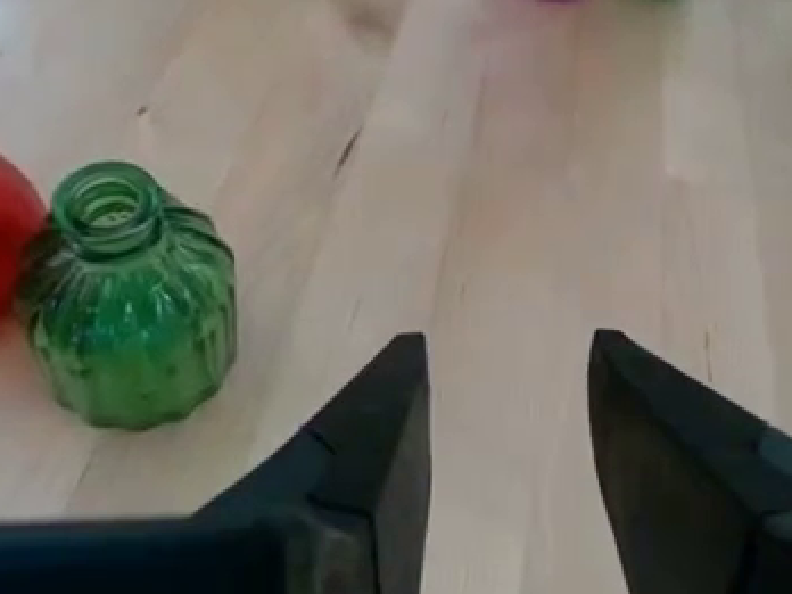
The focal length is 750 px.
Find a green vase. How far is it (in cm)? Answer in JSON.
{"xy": [124, 292], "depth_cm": 20.4}
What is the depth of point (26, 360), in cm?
24.4
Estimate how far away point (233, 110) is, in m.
0.326
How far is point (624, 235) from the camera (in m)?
0.326
